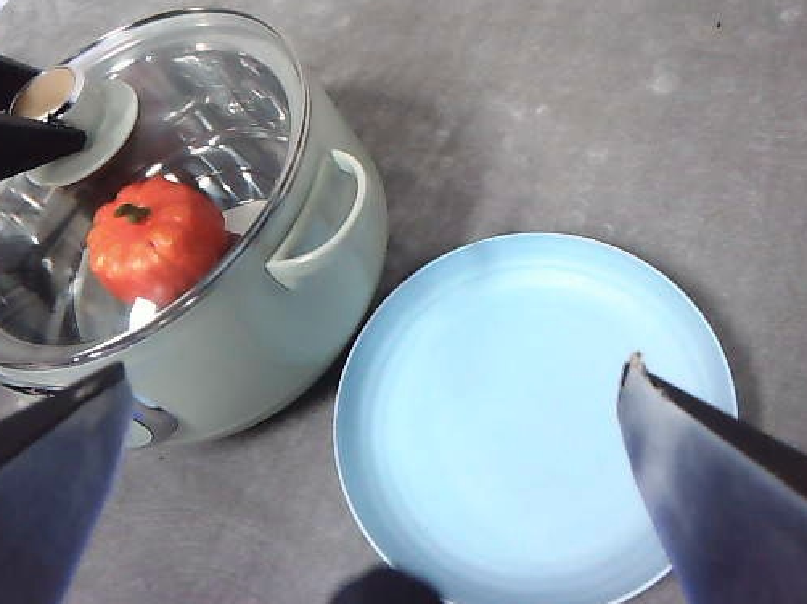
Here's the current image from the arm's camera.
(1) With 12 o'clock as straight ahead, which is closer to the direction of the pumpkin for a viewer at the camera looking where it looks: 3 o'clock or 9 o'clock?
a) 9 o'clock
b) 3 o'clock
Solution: a) 9 o'clock
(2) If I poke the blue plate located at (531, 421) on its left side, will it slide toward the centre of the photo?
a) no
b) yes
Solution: a) no
